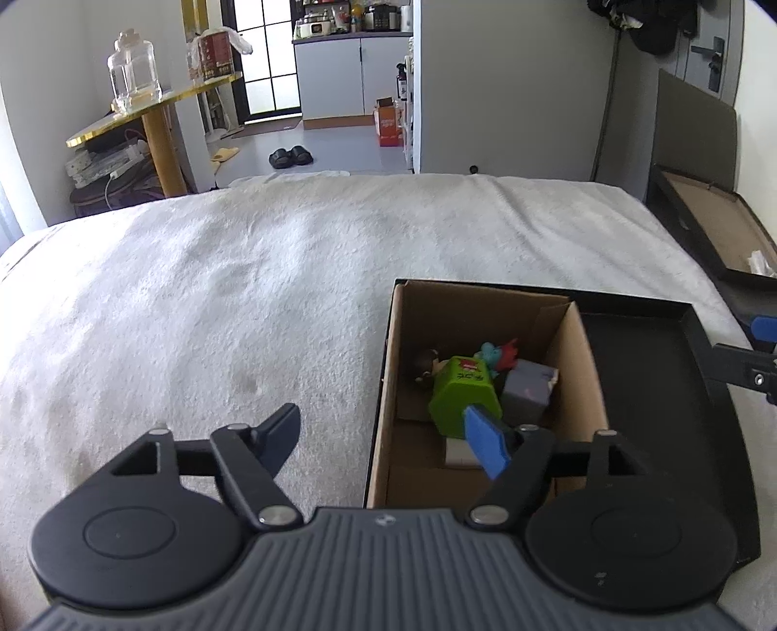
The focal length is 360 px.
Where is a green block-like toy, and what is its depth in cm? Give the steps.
Location: (462, 384)
Edge pixels: (428, 407), (492, 386)
Size in pixels = √((492 - 428)² + (407 - 386)²) = 67 px
Actual size ≈ 5.0 cm
Distance from the camera = focal length × actual size / size in pixels = 360 × 5.0 / 67 = 26.9 cm
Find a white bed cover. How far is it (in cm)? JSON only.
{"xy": [203, 312], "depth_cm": 42.3}
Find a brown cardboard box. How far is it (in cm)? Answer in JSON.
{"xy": [451, 318], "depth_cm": 30.2}
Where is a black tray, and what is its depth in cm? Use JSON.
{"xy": [651, 349], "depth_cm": 34.6}
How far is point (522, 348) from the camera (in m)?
0.316
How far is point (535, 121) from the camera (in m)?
1.358
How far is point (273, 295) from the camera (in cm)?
44.4
